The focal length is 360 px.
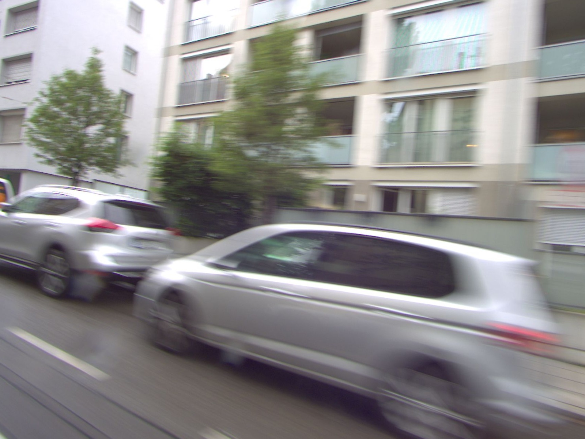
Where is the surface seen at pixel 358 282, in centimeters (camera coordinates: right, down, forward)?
(57, 53, 310)

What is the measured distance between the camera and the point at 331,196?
503 inches

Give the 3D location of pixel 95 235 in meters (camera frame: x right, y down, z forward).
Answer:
(-2.93, 0.23, 5.51)

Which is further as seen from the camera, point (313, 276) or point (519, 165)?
point (519, 165)

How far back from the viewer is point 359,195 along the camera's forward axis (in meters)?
11.9

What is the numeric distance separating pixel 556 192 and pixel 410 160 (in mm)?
4048

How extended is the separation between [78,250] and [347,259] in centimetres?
432

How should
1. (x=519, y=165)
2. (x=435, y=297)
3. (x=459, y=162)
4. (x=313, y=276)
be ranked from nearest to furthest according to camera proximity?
(x=435, y=297)
(x=313, y=276)
(x=519, y=165)
(x=459, y=162)

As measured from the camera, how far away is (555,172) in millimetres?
9467

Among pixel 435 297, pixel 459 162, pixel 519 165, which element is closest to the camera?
pixel 435 297

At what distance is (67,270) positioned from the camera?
5.52 metres

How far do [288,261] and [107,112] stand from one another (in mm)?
11703

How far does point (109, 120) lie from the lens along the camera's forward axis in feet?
45.8

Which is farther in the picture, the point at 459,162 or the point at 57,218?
the point at 459,162

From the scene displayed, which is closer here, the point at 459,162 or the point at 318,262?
the point at 318,262

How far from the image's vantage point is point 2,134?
21707 millimetres

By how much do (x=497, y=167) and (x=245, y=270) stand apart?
902 cm

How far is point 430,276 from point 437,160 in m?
9.11

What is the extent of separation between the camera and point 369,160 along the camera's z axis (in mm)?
11964

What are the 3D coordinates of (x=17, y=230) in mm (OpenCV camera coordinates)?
(-4684, 189, 6375)

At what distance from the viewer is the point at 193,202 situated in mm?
10703

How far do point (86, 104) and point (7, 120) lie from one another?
1184 cm

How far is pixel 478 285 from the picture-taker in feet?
9.24
